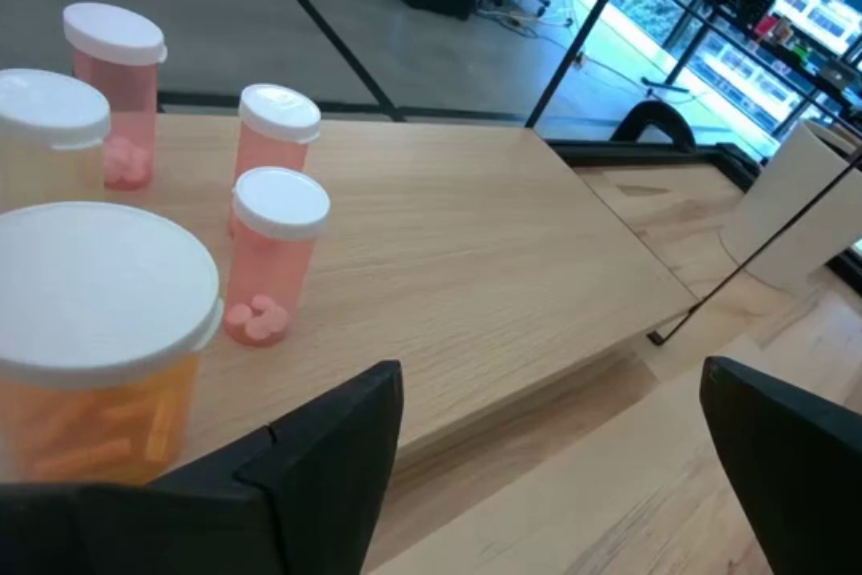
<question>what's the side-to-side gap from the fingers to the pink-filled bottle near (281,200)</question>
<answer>7.5 cm to the left</answer>
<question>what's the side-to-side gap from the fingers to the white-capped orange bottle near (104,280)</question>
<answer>8.6 cm to the left</answer>
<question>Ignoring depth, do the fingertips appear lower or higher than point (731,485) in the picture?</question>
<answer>higher</answer>
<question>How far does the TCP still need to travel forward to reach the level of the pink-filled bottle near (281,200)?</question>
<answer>5.2 cm</answer>
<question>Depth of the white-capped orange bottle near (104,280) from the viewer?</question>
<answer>9.7 cm</answer>
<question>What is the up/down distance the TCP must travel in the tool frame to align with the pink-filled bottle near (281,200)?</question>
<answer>2.9 cm up</answer>
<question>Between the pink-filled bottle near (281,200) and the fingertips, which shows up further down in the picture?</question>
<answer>the fingertips</answer>
